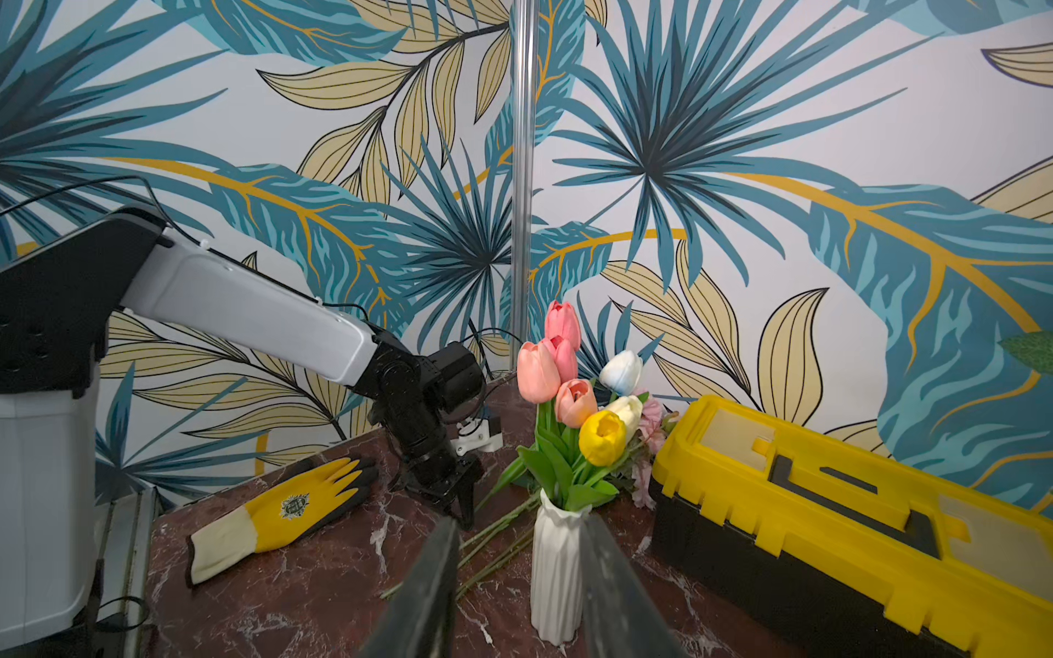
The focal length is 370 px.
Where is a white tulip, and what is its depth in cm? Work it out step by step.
Position in the image: (620, 375)
Edges: (612, 389), (634, 352)
Apparent span = √((634 - 612)² + (389 - 352)²) = 43 px
True span ≈ 3.9 cm
Depth = focal length · true span / apparent span = 370 · 3.9 / 43 = 33.6 cm
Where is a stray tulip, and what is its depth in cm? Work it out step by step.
Position in the image: (576, 398)
Edges: (555, 403), (596, 403)
Apparent span = 596 - 555 = 41 px
True span ≈ 3.2 cm
Depth = focal length · true span / apparent span = 370 · 3.2 / 41 = 28.9 cm
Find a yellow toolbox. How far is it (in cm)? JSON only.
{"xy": [875, 560], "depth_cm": 33.8}
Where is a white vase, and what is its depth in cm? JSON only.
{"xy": [557, 526], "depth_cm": 36.1}
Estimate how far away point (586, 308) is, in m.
0.798
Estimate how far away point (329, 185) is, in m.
0.615
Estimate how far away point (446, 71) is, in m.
0.677
